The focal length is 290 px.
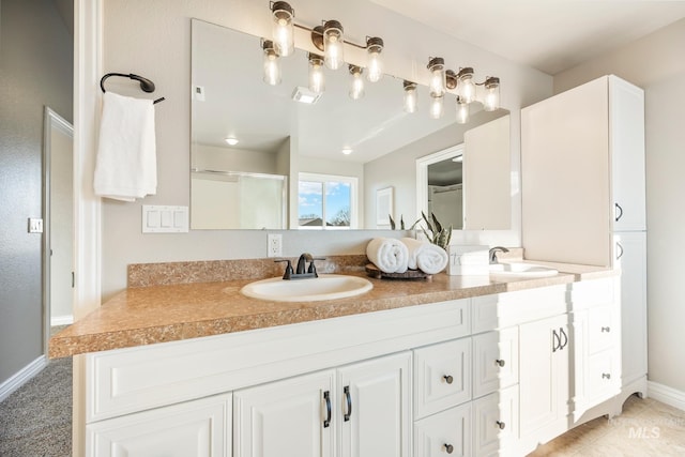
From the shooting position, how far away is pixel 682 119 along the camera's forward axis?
186 cm

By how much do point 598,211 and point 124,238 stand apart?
2563 millimetres

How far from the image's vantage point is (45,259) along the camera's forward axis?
2303mm

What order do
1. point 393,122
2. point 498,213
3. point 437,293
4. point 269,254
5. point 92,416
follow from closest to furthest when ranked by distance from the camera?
point 92,416, point 437,293, point 269,254, point 393,122, point 498,213

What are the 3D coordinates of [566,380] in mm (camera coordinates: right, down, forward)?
(1183, 802, 1548)

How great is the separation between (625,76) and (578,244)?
4.24ft

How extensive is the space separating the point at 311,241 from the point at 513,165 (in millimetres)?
1707

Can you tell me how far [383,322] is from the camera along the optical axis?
1024mm

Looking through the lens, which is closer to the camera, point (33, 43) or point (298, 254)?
point (298, 254)

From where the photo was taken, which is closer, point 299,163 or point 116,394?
point 116,394

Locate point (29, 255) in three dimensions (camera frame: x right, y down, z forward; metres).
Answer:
(-2.29, 0.20, 2.14)

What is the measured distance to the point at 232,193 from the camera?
1.38 meters

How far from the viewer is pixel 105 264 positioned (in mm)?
1146

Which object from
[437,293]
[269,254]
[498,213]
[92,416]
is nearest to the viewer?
[92,416]

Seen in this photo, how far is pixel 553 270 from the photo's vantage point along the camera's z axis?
166 cm

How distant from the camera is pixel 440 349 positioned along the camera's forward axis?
1137mm

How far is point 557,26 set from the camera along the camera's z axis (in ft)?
6.23

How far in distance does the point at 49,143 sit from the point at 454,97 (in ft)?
10.2

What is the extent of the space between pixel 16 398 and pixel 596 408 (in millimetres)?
3554

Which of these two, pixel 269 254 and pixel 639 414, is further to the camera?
pixel 639 414

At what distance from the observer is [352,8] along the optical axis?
1.65 meters

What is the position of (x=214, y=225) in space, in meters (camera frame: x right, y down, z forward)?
(-0.58, -0.01, 1.34)

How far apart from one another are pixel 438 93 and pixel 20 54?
2.84 m
